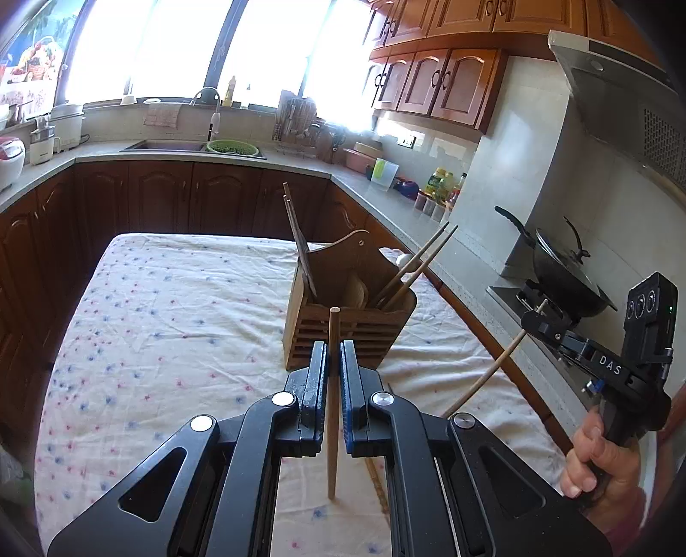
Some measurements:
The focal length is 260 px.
### Next: the tabletop near (x=172, y=309) or the surface at (x=409, y=98), which is closer to the camera?
a) the surface at (x=409, y=98)
b) the tabletop near (x=172, y=309)
b)

### How far does the half-filled wooden holder near (x=350, y=319) lie from the point of view of this shot?
a) 8.6 inches
b) 12.3 inches
c) 17.6 inches
b)

### The surface at (x=438, y=223) or the surface at (x=416, y=343), which one's closer?
a) the surface at (x=438, y=223)
b) the surface at (x=416, y=343)
b)

### What's the depth of the surface at (x=376, y=273) in this frame?
a) 28.2 inches
b) 14.0 inches
b)

### Depth of the surface at (x=252, y=439) from the viewer?
a) 2.5 inches
b) 1.4 inches
c) 4.5 inches
d) 0.7 inches
a)

### I'd like to know which is nearer the camera: the surface at (x=378, y=152) or the surface at (x=414, y=297).
a) the surface at (x=378, y=152)
b) the surface at (x=414, y=297)
b)

### How far is the surface at (x=376, y=273) from the half-filled wooden holder near (x=350, y=319)?
a) 6.1 inches
b) 3.2 inches
b)

